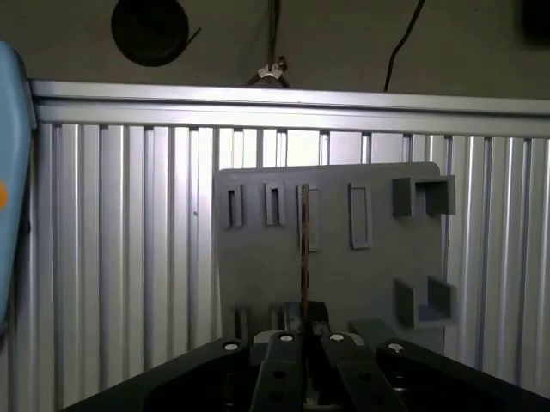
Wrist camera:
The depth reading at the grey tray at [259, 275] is 30.4 cm.
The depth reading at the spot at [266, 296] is 30.6 cm.
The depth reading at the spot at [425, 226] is 31.3 cm.
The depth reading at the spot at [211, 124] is 30.4 cm.
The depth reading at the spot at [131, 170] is 30.1 cm.
